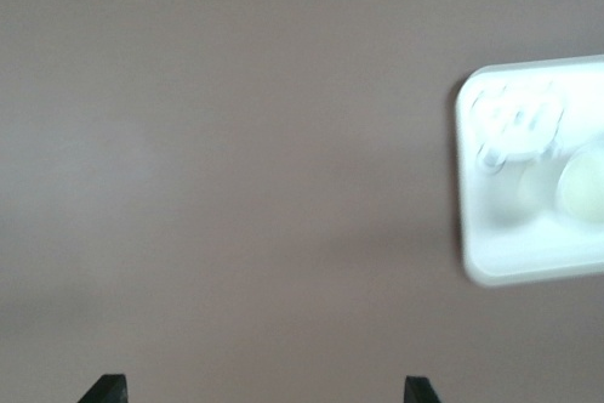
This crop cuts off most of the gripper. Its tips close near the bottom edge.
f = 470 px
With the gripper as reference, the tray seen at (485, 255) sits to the right.
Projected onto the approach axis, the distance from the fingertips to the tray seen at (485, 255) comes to 34.1 cm.
